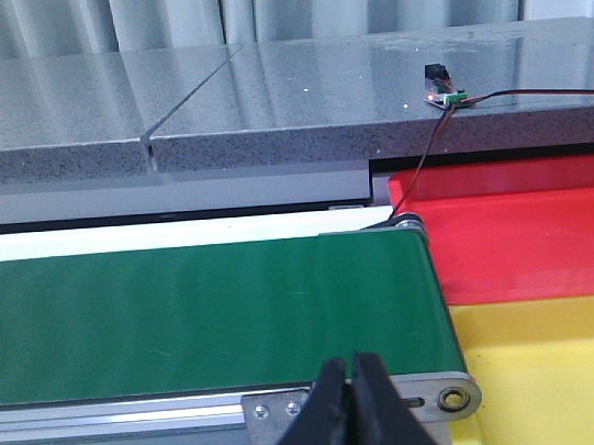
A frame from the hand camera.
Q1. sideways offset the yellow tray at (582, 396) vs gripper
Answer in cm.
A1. 13.7 to the right

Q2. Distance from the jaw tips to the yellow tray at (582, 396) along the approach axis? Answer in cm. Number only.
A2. 18.0

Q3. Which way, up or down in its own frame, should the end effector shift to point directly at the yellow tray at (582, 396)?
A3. down

